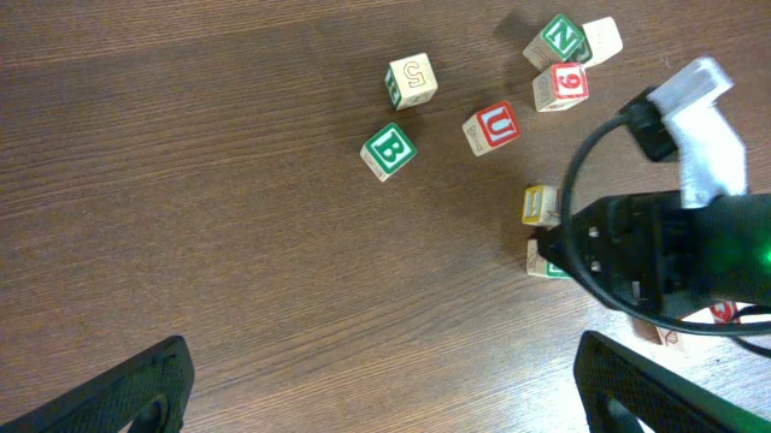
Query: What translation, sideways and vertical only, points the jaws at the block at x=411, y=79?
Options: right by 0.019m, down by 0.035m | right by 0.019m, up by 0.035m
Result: right by 0.019m, up by 0.035m
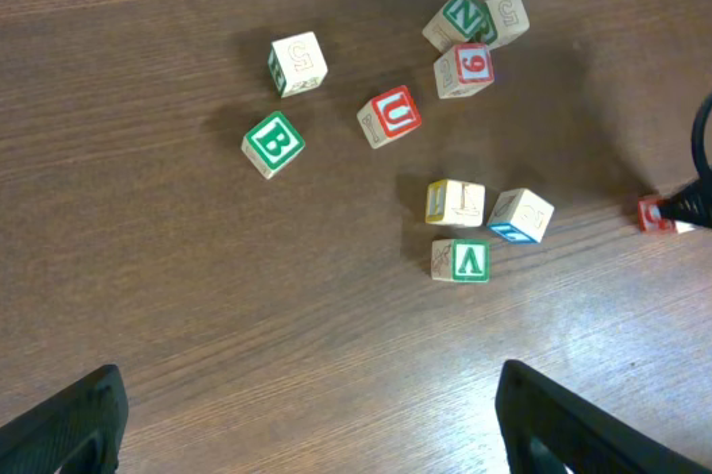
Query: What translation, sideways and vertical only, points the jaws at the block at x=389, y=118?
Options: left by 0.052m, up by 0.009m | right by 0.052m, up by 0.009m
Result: right by 0.052m, up by 0.009m
